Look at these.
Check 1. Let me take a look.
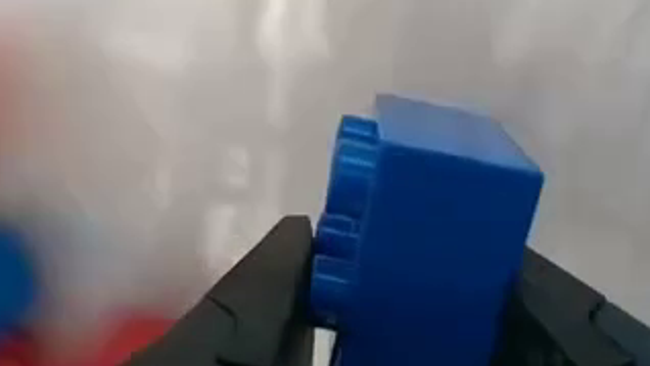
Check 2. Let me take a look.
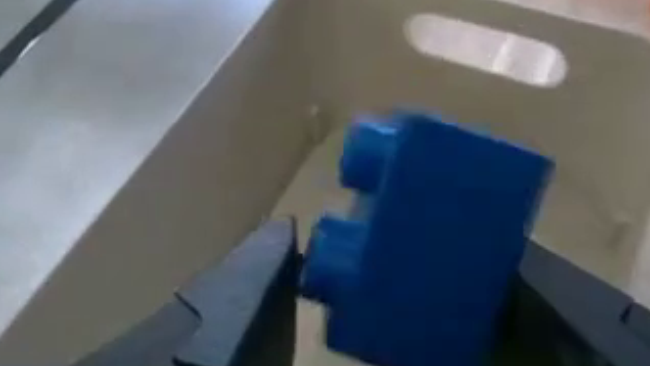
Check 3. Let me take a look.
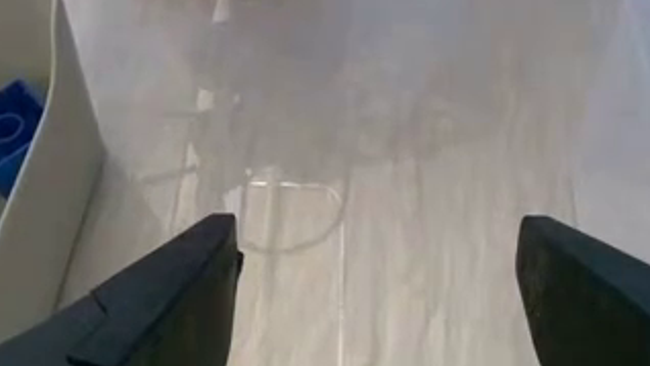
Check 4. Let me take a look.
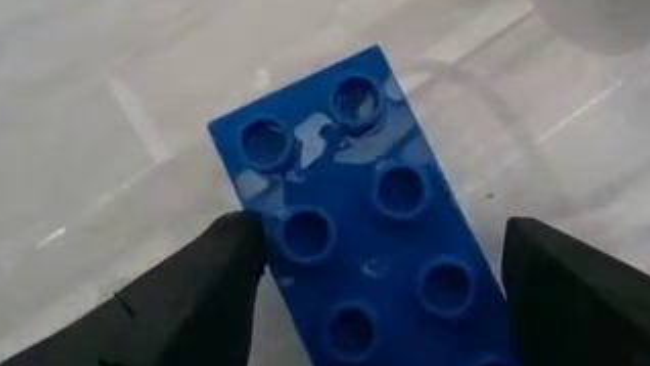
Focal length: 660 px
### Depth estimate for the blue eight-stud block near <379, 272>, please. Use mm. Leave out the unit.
105

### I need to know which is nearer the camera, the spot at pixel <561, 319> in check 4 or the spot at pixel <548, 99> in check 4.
spot at pixel <561, 319> in check 4

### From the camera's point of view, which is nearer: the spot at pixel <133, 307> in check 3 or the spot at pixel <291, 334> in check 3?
spot at pixel <133, 307> in check 3

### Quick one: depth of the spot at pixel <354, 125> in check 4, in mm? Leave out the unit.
104

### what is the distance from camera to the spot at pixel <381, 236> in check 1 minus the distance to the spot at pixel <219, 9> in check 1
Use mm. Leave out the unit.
-56

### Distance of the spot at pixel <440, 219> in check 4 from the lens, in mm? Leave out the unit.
105

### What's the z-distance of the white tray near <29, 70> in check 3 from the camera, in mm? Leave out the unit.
246

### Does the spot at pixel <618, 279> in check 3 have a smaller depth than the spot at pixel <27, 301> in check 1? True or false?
true

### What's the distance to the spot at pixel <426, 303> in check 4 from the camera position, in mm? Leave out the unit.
102

